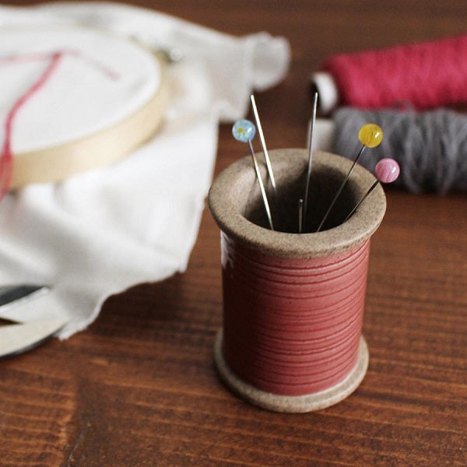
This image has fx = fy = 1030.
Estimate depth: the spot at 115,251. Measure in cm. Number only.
31.8

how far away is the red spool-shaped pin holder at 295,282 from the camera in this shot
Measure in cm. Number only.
25.0

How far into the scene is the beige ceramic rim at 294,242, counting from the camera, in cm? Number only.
24.1

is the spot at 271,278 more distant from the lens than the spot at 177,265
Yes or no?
No.

